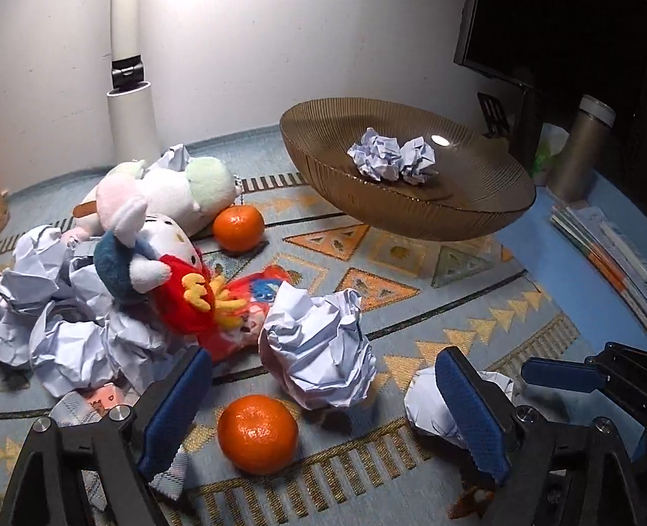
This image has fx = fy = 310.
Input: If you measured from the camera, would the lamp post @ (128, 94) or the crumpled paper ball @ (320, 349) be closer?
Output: The crumpled paper ball.
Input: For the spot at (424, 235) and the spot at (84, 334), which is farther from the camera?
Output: The spot at (424, 235).
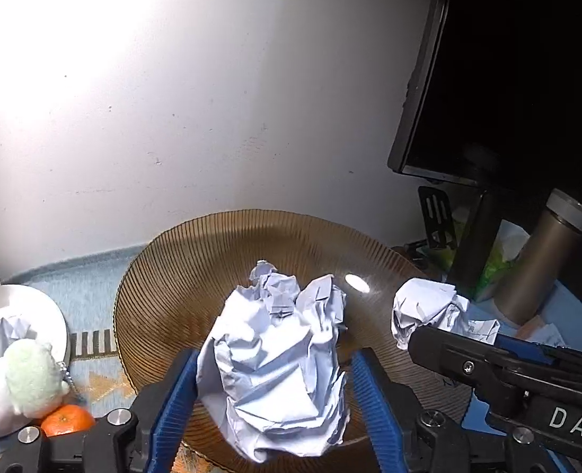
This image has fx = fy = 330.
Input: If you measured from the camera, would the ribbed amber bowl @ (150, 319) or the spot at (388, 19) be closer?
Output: The ribbed amber bowl @ (150, 319).
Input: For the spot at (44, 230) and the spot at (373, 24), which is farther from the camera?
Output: The spot at (373, 24).
